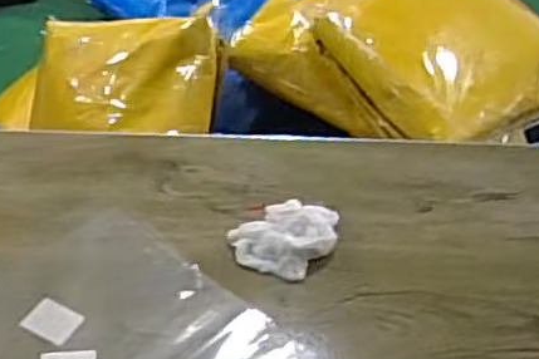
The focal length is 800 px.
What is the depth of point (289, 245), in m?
0.667
